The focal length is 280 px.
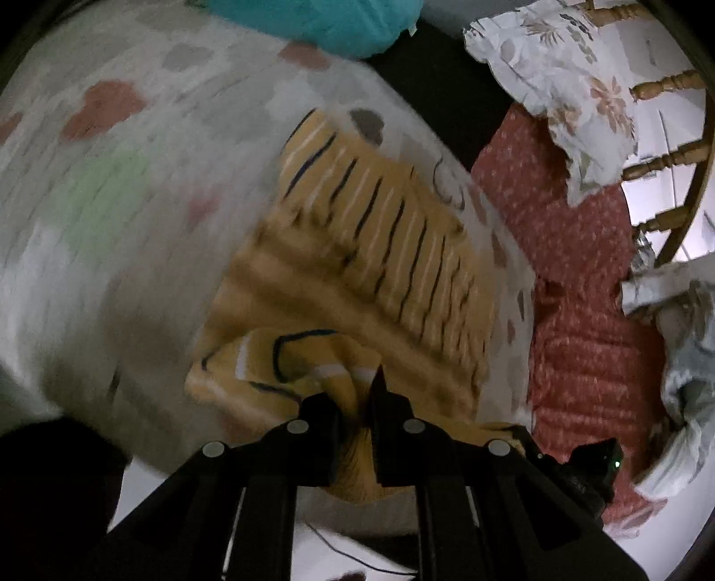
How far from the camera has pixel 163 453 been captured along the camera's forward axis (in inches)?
5.66

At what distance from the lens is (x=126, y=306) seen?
14.2 centimetres

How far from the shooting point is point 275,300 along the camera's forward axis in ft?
0.71

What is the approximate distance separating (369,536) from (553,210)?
2.579 ft

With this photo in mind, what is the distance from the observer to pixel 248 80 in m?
0.23

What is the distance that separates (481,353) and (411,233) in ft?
0.77

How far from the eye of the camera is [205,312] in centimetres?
18.2

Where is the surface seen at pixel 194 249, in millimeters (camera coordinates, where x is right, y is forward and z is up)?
(-123, 182, 39)

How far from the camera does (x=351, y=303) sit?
26.2 centimetres

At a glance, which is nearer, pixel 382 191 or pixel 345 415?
pixel 345 415

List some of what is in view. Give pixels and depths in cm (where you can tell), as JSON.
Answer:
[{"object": "yellow sweater", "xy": [384, 233], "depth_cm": 30.6}, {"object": "red dotted cover", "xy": [577, 268], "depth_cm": 65.2}, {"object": "floral cloth", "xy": [559, 72]}, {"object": "white bubbly quilt", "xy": [112, 188]}]

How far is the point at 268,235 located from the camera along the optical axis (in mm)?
220

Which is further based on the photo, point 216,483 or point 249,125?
point 249,125

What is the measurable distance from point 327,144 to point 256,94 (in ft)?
0.36

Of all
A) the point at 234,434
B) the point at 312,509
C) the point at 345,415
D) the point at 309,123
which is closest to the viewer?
the point at 345,415

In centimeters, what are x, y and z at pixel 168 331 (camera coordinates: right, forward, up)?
(-13.3, 16.3, -2.2)

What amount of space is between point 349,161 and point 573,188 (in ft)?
1.55

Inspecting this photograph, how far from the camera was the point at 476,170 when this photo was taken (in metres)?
0.58
